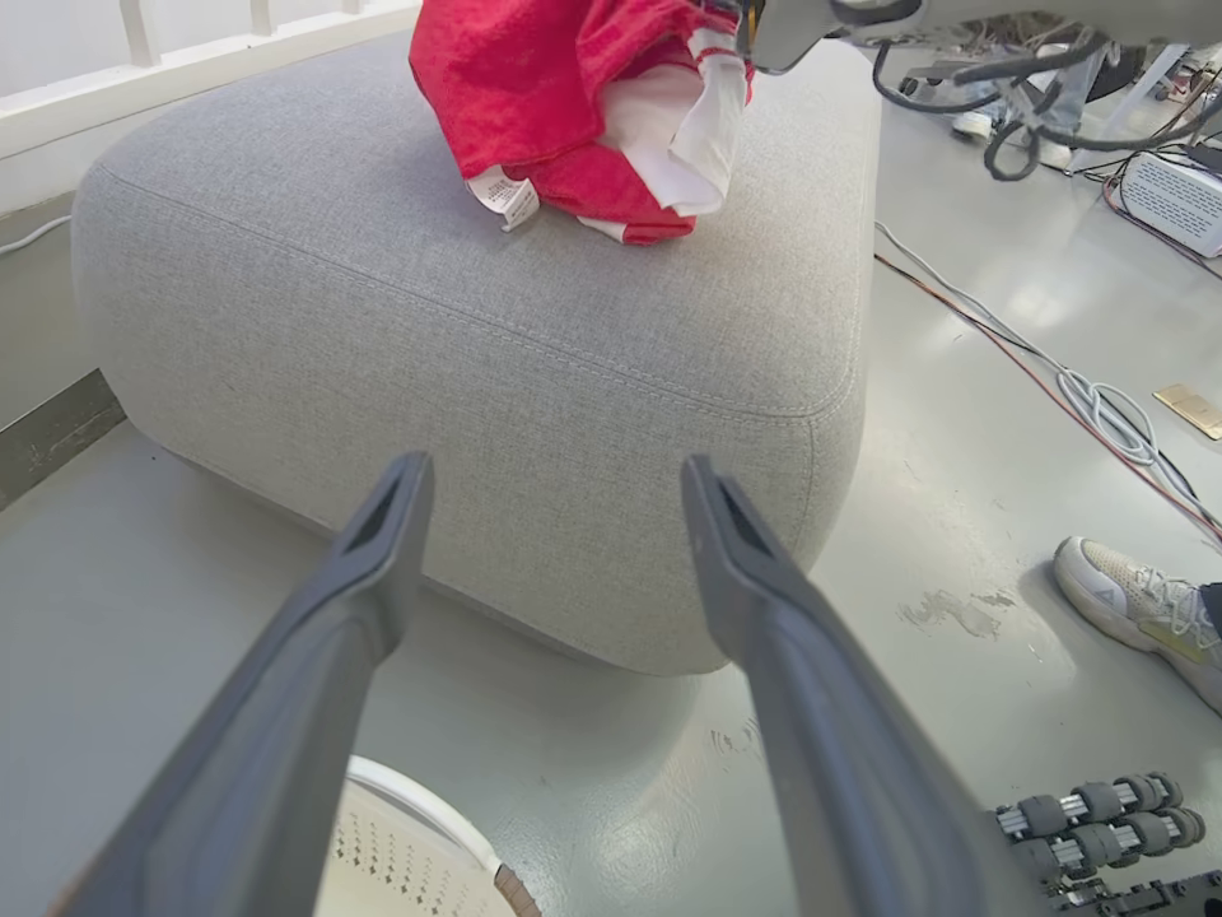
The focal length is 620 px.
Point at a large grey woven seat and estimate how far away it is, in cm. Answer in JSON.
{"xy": [486, 358], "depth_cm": 33.0}
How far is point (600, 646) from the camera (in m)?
0.416
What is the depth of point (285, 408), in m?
0.389
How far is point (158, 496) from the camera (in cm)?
58.6
